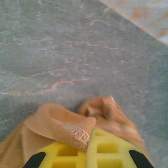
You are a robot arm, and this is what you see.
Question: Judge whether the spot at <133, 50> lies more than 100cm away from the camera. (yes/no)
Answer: No.

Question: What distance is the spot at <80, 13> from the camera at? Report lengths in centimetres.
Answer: 35.3cm.

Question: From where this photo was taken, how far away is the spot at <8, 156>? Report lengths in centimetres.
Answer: 22.7cm.

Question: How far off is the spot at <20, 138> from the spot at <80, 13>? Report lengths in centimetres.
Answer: 31.5cm.

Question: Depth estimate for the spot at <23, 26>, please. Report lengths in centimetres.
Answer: 28.0cm.

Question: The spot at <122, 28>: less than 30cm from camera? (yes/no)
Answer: No.

